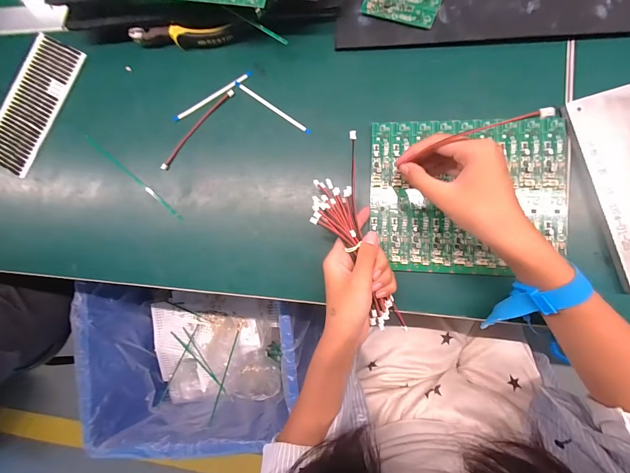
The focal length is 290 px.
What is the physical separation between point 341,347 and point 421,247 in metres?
0.14

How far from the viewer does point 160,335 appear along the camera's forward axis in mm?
683

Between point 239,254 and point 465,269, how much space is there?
0.26m

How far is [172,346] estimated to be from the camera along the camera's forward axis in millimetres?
682

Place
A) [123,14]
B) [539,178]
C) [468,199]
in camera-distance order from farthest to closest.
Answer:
[123,14]
[539,178]
[468,199]

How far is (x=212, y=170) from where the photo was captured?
37.4cm

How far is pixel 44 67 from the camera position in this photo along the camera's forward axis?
41.4 centimetres

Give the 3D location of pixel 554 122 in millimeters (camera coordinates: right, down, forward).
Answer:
(253, -121, 311)

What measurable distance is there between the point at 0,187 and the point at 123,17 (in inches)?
11.41

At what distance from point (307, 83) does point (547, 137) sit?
27.1 centimetres

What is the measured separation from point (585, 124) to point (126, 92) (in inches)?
21.06

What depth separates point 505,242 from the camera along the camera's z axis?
0.24 m

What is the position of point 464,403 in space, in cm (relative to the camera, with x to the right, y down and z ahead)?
(19.5, 21.8, 38.4)

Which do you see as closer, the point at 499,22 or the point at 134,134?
the point at 499,22

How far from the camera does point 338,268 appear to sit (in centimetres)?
29.0

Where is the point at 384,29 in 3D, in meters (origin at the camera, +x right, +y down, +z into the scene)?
(0.080, -0.241, 0.342)

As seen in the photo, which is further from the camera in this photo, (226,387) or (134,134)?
(226,387)

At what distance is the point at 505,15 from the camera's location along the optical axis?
321 millimetres

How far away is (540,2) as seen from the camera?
1.034 ft

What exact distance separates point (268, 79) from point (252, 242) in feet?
0.67

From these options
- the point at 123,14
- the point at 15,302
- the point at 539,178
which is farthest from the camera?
the point at 15,302

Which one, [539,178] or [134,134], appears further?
[134,134]

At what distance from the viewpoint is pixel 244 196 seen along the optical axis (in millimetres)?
361
